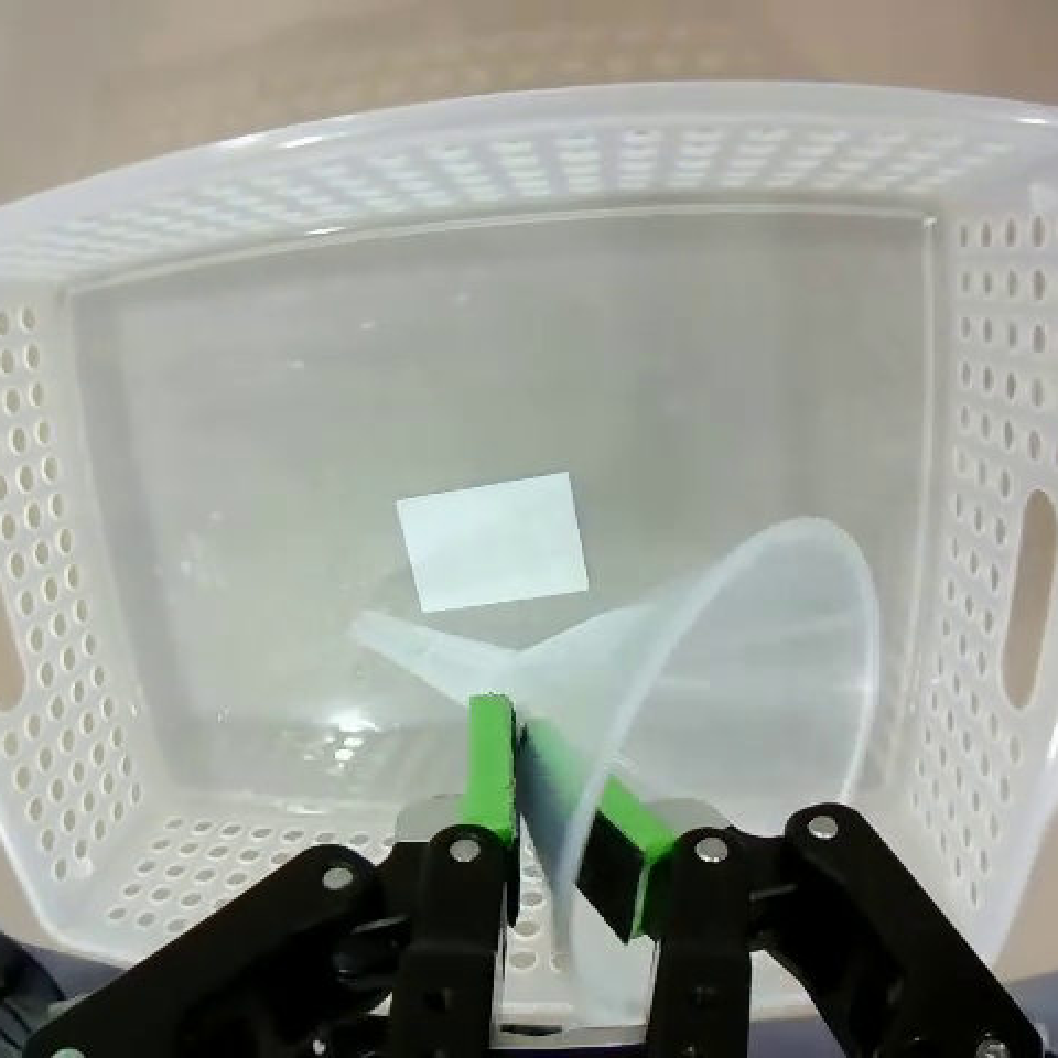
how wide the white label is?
Best guess: 36 mm.
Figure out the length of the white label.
About 51 mm.
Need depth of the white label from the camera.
Approximately 231 mm.
